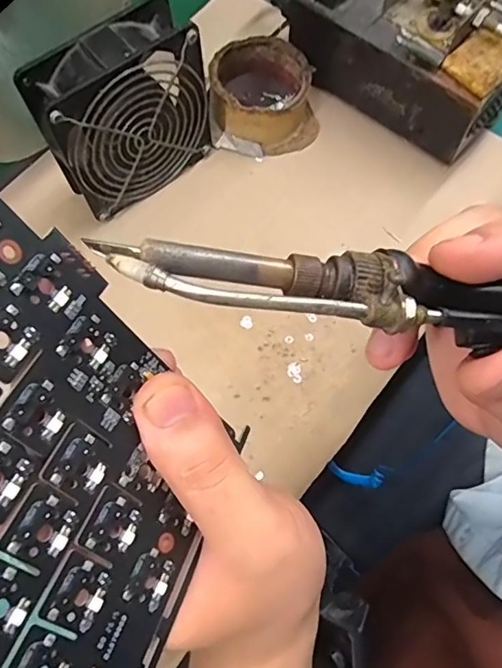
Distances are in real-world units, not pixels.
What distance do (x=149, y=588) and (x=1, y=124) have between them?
1.206 feet

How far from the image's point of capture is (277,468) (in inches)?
14.17

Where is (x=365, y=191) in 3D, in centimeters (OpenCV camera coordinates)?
(9.7, -12.0, 43.7)

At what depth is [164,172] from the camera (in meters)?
0.43

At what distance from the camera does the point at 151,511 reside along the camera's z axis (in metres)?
0.15

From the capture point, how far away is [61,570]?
13.0 centimetres

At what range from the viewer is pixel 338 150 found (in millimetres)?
450

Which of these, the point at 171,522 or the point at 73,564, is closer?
the point at 73,564

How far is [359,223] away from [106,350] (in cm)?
32.3

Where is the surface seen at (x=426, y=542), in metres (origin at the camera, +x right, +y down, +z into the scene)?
(0.147, 0.175, 0.413)

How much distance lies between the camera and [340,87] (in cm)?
45.9

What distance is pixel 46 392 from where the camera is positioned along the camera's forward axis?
5.27 inches

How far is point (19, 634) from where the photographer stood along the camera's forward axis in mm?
120

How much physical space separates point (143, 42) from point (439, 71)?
0.22m

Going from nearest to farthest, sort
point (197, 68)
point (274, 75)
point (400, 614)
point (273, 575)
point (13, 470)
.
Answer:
point (13, 470) → point (273, 575) → point (400, 614) → point (197, 68) → point (274, 75)

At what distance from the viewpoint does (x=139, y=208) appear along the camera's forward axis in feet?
1.44

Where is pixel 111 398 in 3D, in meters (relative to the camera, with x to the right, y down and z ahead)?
(-0.041, 0.019, 0.149)

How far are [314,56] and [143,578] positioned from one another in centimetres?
44.7

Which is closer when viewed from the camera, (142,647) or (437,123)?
(142,647)

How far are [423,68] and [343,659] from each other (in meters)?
0.40

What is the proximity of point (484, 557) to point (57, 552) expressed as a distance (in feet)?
1.08

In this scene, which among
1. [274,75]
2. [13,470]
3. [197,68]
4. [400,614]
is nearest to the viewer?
[13,470]

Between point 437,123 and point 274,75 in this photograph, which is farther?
point 274,75
